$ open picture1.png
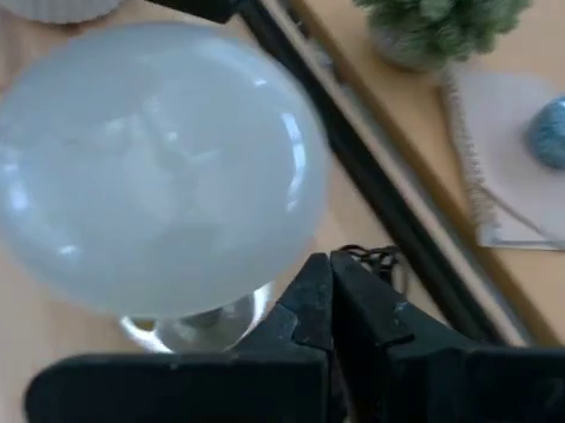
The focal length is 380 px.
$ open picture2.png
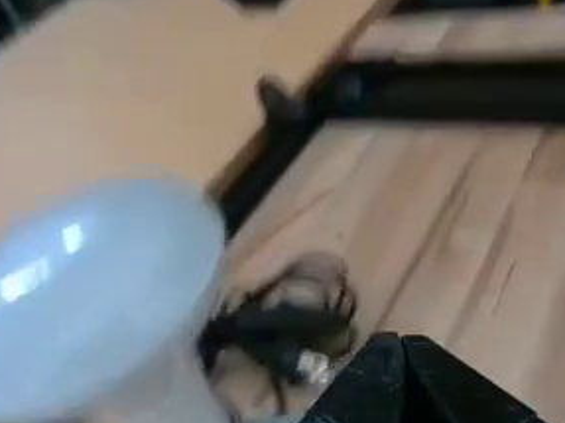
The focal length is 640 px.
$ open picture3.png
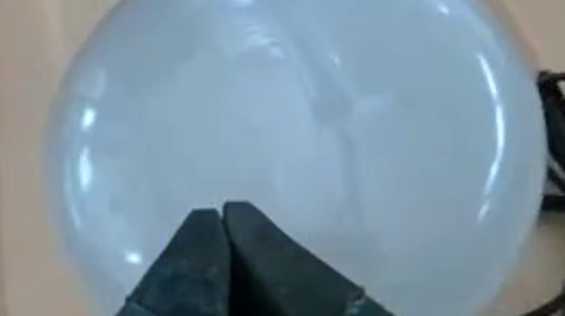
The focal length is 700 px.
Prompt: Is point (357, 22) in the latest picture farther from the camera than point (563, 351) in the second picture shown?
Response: no

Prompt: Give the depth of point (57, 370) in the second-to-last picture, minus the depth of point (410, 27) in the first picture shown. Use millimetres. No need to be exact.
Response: -136 millimeters

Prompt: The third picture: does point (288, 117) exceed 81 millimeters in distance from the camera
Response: yes

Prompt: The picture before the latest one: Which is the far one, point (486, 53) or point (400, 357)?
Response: point (486, 53)

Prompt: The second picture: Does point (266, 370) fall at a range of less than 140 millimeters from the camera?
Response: no

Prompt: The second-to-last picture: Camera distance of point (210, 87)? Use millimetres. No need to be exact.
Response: 708 millimeters

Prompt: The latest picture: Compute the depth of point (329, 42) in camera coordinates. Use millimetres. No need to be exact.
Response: 143 millimeters

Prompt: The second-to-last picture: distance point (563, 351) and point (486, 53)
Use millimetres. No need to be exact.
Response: 305 millimeters

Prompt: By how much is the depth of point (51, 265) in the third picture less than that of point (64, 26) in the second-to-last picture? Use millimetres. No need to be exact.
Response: 819 millimeters

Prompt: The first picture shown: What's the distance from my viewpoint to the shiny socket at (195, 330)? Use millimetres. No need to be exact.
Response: 243 millimeters

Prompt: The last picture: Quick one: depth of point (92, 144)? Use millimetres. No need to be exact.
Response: 138 millimeters

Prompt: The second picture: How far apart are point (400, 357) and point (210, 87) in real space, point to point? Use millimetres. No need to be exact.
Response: 643 millimeters

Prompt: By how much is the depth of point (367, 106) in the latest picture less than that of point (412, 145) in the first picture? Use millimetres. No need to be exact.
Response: 199 millimeters

